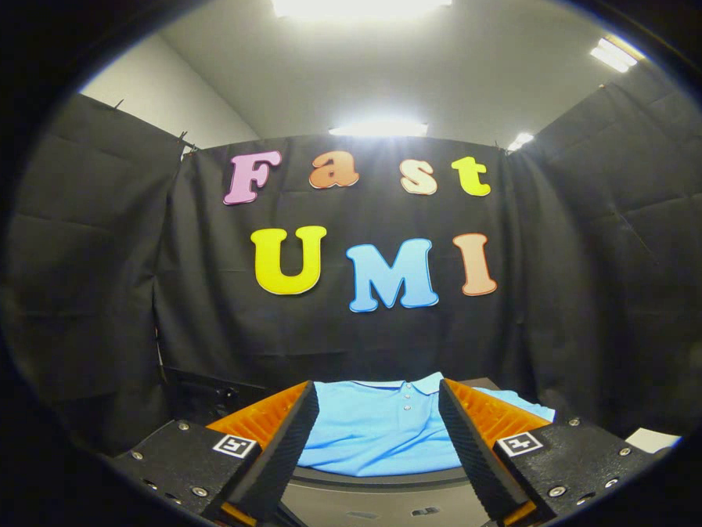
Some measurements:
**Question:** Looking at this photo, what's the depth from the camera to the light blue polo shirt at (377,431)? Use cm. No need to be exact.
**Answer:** Approx. 26 cm

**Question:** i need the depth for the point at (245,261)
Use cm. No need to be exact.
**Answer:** Approx. 103 cm

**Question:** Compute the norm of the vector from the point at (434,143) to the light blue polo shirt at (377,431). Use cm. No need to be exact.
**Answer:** Approx. 136 cm

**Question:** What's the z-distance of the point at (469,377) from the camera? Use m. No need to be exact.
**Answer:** Approx. 0.85 m

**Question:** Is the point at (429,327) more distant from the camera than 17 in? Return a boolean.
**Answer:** True

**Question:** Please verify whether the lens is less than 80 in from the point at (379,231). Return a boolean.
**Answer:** True

